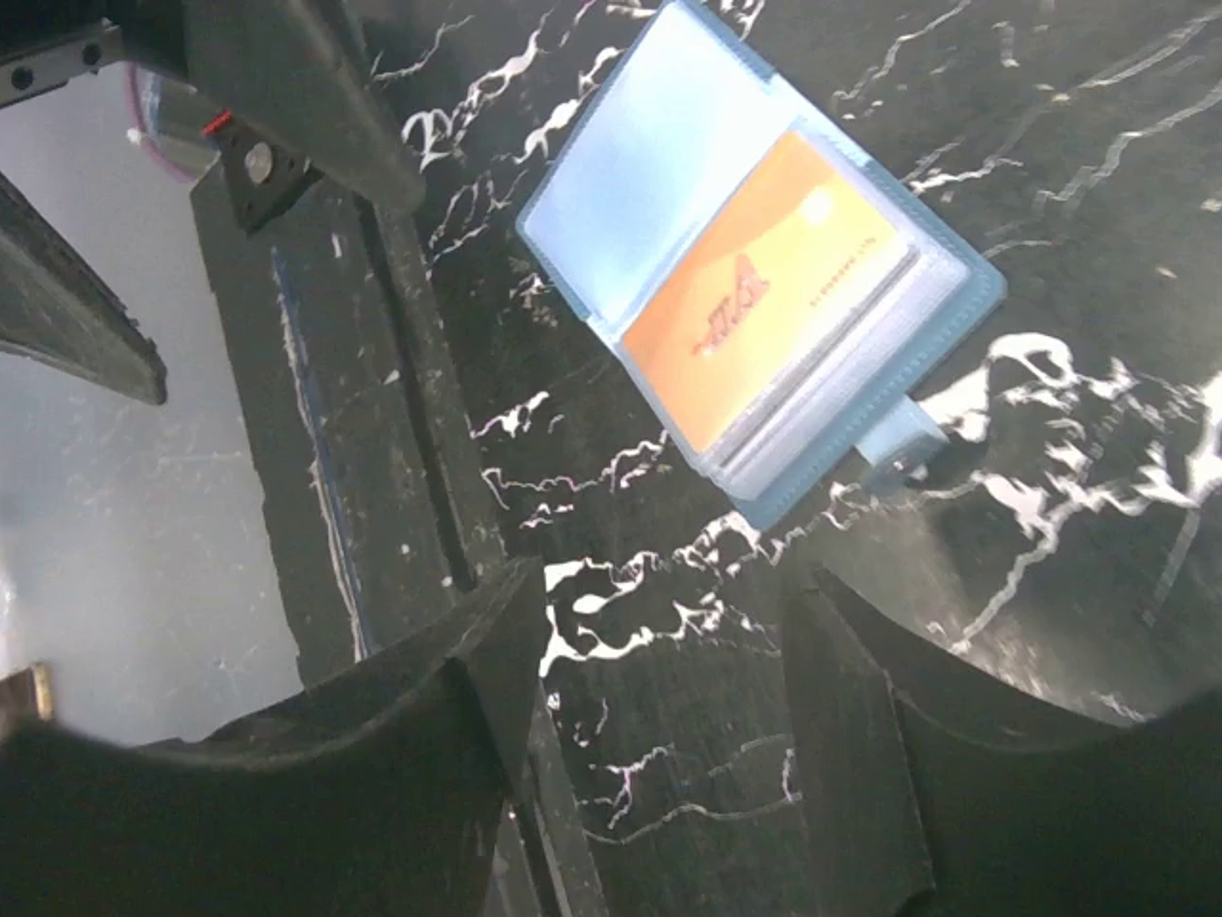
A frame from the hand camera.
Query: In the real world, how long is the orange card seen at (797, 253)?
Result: Approx. 3.3 in
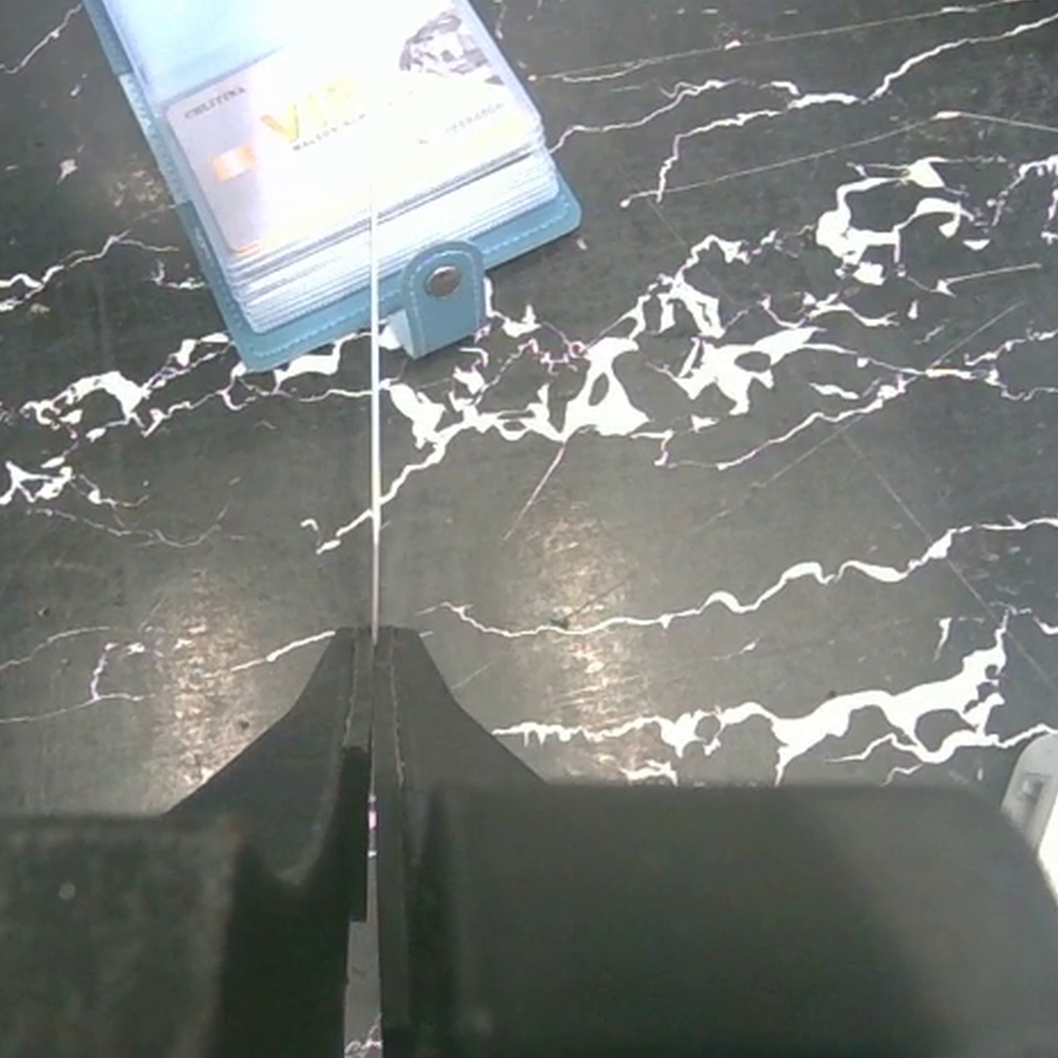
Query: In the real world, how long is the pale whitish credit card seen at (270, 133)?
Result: Approx. 3.5 in
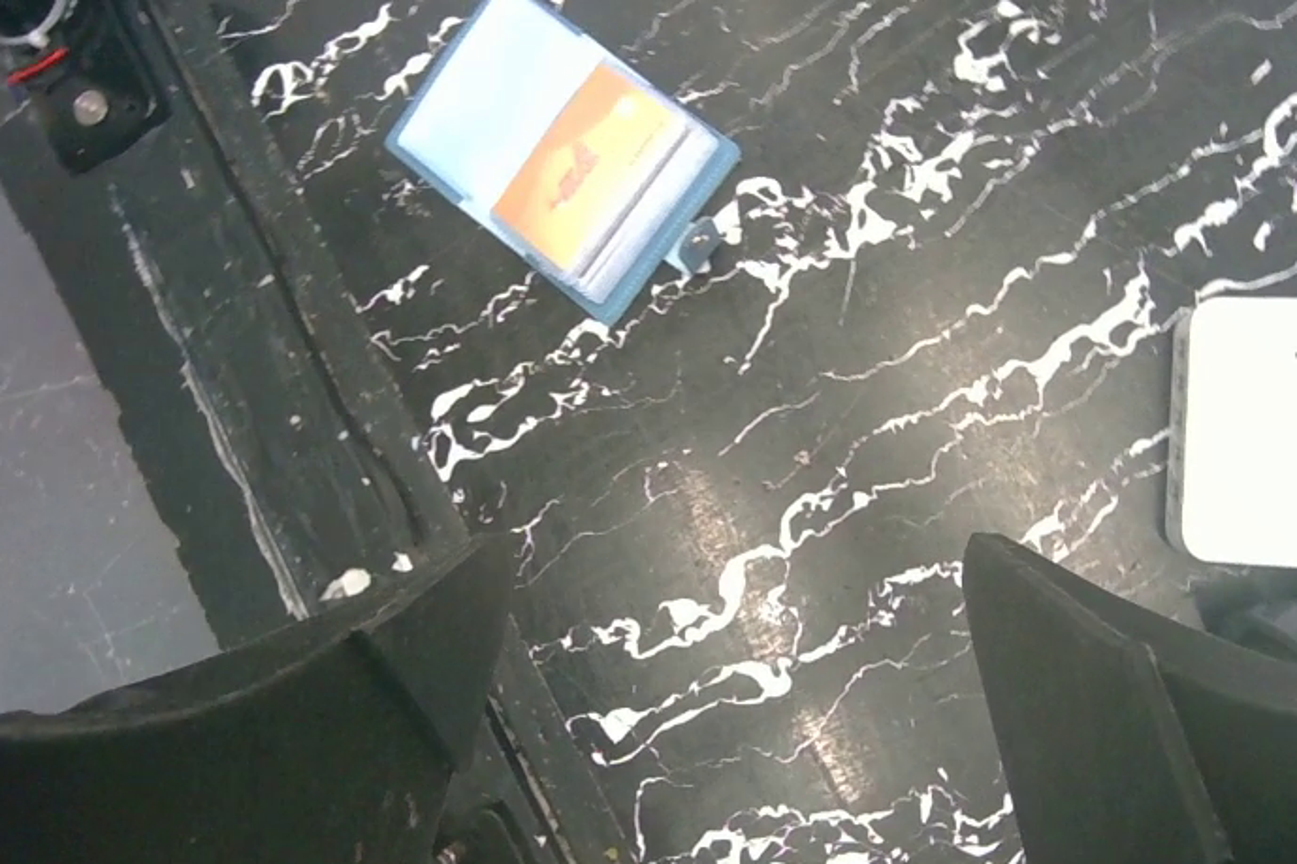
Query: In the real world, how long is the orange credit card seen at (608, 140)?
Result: Approx. 3.4 in
